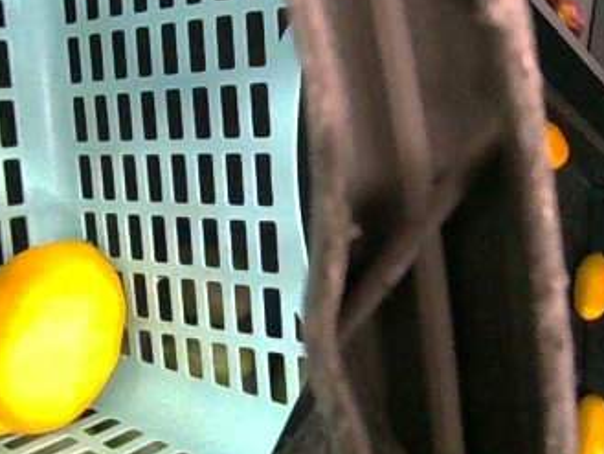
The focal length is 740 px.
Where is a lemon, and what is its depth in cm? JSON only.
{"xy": [50, 311], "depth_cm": 29.6}
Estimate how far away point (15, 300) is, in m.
0.292
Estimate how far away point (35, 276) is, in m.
0.299
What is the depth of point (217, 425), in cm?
31.1
